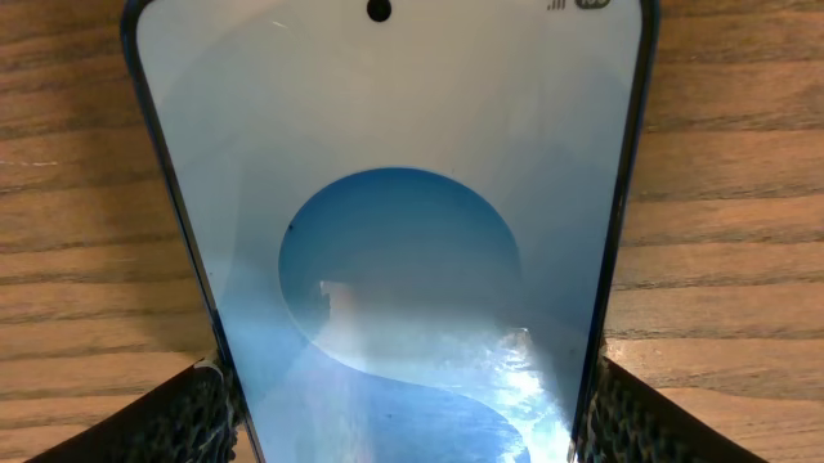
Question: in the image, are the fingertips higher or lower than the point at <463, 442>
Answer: higher

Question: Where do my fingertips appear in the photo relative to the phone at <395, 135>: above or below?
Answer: below

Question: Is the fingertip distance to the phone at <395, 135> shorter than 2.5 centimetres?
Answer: no

